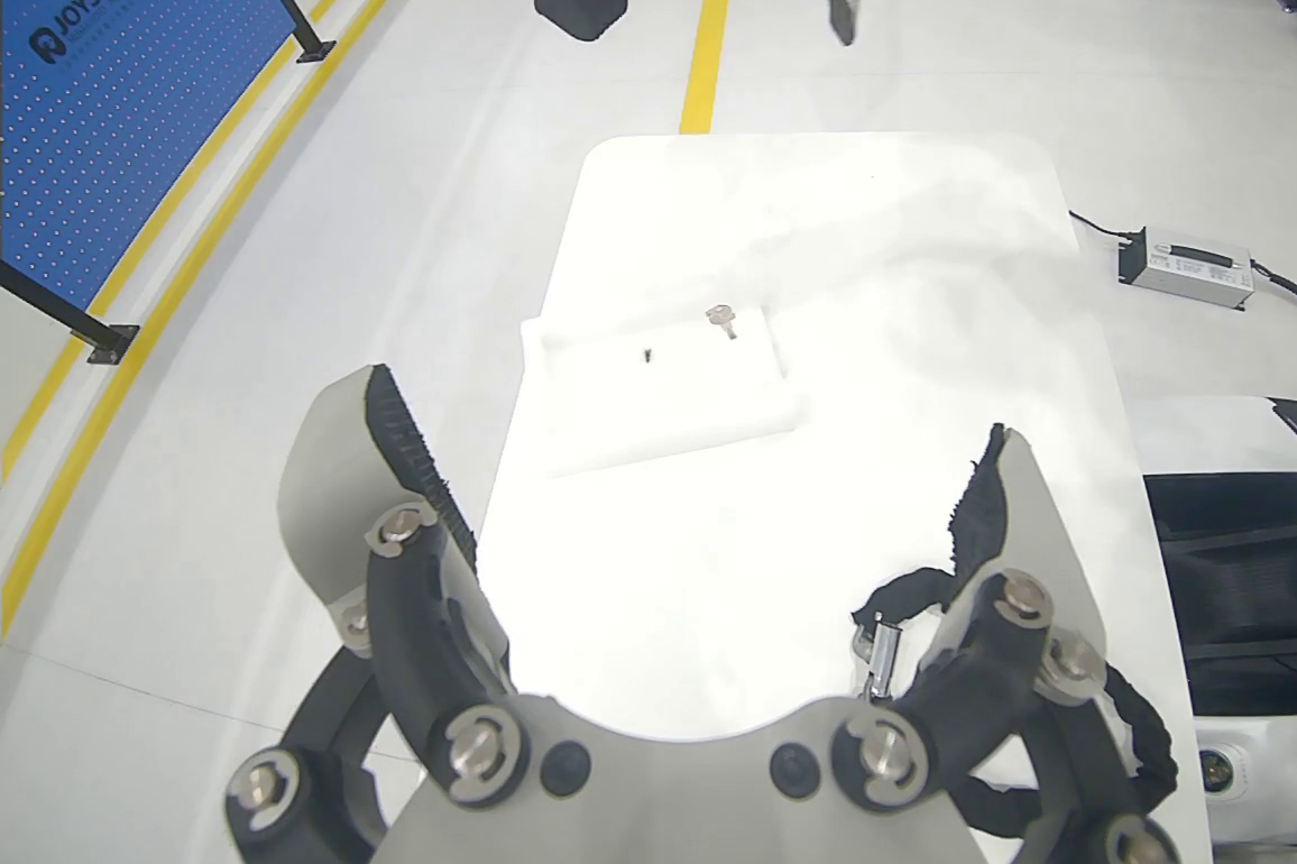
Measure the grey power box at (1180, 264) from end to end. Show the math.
Real size ≈ 29.2 cm
Edges: (1119, 250), (1252, 281)
Size in the image = √((1252 - 1119)² + (281 - 250)²) = 137 px
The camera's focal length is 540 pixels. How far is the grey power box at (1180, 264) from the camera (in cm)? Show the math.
Distance from the camera = focal length · real size / size in the image = 540 · 29.2 / 137 = 115.1 cm
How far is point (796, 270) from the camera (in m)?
0.607
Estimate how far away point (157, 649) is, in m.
1.080
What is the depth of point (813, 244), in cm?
62.2
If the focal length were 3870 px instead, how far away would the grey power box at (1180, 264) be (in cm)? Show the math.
Distance from the camera = focal length · real size / size in the image = 3870 · 29.2 / 137 = 824.8 cm
